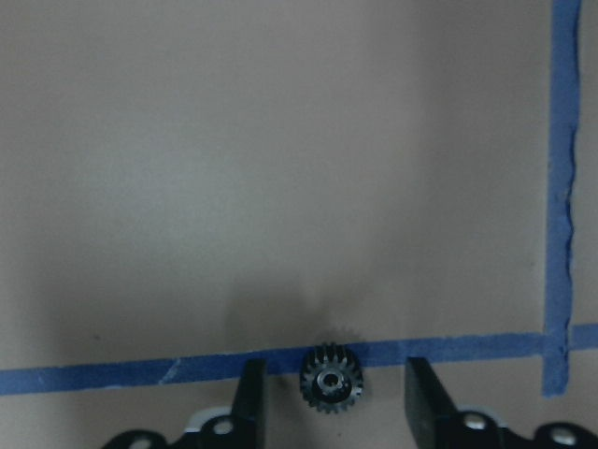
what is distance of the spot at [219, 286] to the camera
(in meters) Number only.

0.151

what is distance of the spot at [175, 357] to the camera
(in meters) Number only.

0.156

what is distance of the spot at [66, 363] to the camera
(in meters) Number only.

0.156

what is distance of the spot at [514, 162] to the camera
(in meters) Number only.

0.144

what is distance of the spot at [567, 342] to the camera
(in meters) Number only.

0.156

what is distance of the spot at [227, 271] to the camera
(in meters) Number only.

0.151

